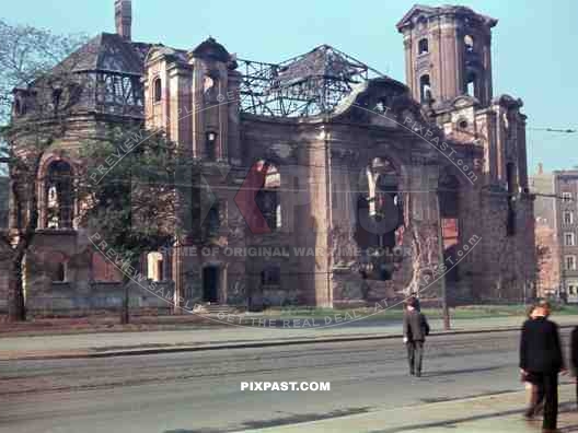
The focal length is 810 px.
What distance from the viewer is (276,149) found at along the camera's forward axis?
157 feet

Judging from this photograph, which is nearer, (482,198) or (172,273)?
(172,273)

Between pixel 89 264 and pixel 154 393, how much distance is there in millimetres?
27608

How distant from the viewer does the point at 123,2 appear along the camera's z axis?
56351mm

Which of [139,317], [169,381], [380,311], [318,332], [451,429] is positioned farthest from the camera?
[380,311]

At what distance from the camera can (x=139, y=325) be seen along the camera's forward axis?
106 ft

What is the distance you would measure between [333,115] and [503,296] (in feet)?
61.3

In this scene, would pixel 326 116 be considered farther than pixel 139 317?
Yes

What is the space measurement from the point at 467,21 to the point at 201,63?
2277 centimetres

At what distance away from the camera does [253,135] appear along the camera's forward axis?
4700 cm

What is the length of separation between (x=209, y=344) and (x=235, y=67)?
25.1 m

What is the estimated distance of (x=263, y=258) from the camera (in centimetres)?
4723

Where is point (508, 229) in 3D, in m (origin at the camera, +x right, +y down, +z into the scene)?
(15.83, 0.91, 58.76)

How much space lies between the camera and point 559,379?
14604 millimetres

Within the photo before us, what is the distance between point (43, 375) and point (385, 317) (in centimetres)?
2659

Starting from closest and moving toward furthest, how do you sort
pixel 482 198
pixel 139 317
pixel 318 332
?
pixel 318 332 < pixel 139 317 < pixel 482 198

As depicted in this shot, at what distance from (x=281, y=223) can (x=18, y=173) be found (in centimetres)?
2248

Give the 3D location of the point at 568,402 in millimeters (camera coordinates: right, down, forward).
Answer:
(4049, 2703, 11809)

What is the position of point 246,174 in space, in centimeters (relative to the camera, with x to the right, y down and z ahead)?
(-238, -238, 4569)

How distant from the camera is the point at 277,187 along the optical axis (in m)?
52.9

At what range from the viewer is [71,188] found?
32.3 m

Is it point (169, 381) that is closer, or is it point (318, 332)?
point (169, 381)

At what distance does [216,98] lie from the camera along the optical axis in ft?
145
